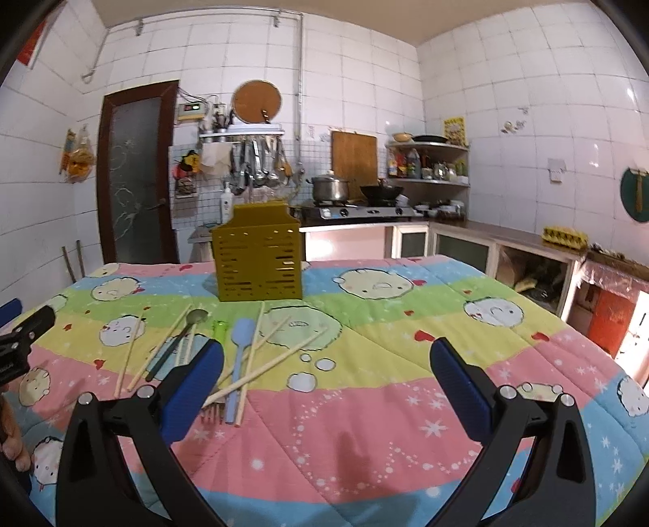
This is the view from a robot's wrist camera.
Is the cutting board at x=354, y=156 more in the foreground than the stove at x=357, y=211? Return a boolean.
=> False
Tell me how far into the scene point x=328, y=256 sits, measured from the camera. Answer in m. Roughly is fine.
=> 1.47 metres.
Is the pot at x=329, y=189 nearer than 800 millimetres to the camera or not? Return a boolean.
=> False
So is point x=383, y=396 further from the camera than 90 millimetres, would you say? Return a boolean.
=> True
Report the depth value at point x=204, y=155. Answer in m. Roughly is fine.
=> 1.33 metres.
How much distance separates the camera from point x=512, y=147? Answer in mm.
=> 1362 millimetres.
